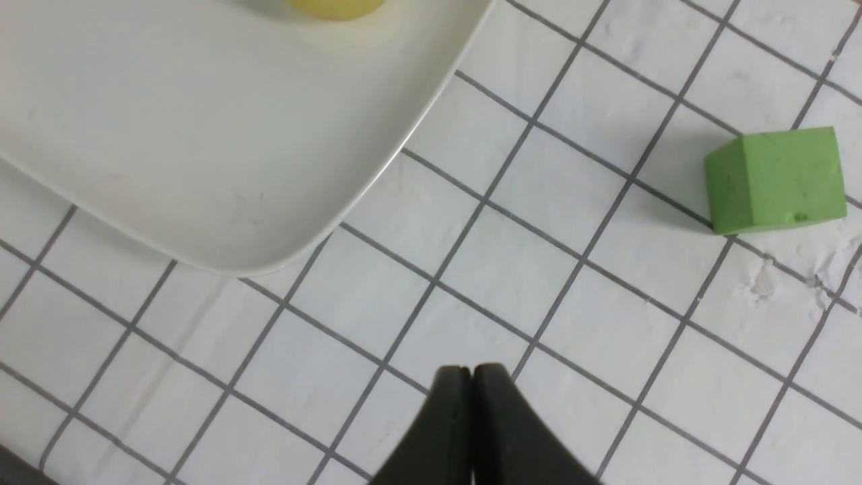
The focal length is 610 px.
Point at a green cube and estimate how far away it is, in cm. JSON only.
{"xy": [773, 172], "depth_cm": 22.4}
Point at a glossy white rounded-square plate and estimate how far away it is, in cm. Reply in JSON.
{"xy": [211, 116], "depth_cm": 25.4}
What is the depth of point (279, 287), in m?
0.256
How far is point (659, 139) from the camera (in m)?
0.262
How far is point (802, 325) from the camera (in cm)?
25.3
